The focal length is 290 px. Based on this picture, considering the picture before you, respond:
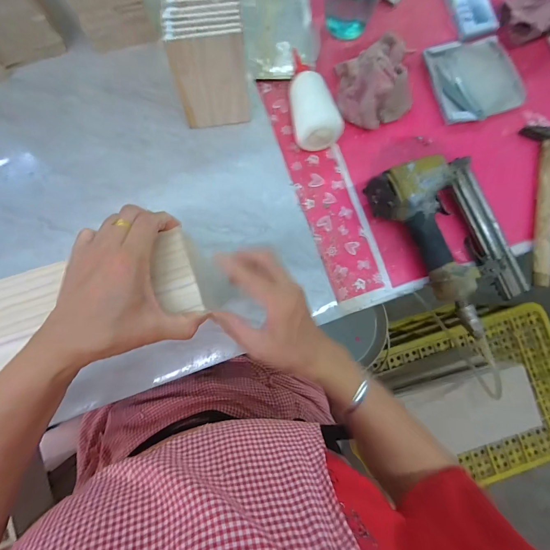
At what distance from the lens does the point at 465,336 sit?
0.791 meters

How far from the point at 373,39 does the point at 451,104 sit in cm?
16.1

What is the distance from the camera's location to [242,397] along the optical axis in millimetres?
393

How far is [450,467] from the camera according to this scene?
28.4 cm

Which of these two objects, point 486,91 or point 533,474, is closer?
point 486,91

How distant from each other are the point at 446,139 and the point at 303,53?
26.6cm

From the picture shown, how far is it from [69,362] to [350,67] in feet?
1.669

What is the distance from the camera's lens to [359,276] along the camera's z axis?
42.2 centimetres

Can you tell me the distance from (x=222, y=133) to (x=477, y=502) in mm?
494

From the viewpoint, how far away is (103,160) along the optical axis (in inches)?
16.32

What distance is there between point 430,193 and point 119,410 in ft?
1.702

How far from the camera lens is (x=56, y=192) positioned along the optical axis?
402 mm

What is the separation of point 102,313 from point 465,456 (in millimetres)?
953

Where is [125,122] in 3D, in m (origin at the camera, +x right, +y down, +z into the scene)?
(-0.215, -0.220, 0.422)

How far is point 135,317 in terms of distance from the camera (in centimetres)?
24.0

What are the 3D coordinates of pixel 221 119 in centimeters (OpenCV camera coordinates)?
(-7.5, -21.8, 41.1)

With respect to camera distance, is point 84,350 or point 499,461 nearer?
point 84,350

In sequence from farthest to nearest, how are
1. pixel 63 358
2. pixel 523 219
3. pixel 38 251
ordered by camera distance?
pixel 523 219, pixel 38 251, pixel 63 358

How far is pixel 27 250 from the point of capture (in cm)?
38.8

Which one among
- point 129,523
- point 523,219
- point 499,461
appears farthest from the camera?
point 499,461

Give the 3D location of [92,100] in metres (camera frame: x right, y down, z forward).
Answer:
(-0.265, -0.253, 0.426)

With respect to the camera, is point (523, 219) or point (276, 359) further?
point (523, 219)

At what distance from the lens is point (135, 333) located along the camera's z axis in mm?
243
